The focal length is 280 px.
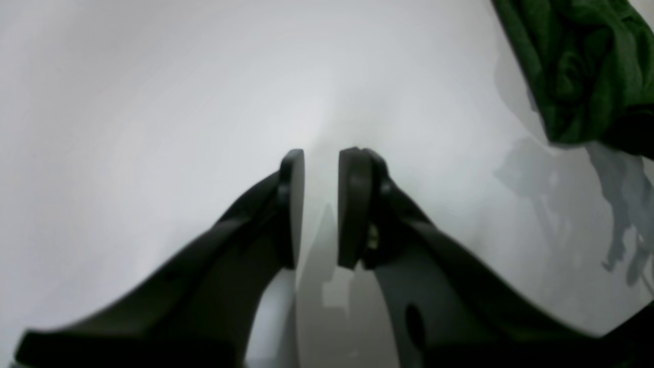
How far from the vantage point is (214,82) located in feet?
0.582

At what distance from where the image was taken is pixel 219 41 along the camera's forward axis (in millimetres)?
181

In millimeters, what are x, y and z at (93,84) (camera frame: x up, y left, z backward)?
(61, 141, -161)

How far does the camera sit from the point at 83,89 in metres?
0.159

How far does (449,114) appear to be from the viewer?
0.214 metres

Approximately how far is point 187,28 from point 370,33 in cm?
12.7

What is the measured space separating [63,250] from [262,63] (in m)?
0.158

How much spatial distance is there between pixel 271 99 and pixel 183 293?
0.499 feet

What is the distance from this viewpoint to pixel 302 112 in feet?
0.614

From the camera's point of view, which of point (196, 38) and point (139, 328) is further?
point (196, 38)

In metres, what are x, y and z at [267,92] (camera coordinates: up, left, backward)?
(0.062, 0.043, -0.184)

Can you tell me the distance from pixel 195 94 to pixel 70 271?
12.0 cm

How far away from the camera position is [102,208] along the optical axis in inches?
6.09

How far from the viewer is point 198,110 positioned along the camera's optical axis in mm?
173

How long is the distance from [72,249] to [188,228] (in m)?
0.059

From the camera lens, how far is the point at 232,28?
7.26 inches

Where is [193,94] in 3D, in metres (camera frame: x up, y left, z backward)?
(0.058, 0.087, -0.174)

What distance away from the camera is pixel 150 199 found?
160 millimetres

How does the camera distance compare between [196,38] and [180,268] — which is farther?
[196,38]

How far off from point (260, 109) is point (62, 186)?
11.9 centimetres

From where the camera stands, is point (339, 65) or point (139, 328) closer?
point (139, 328)
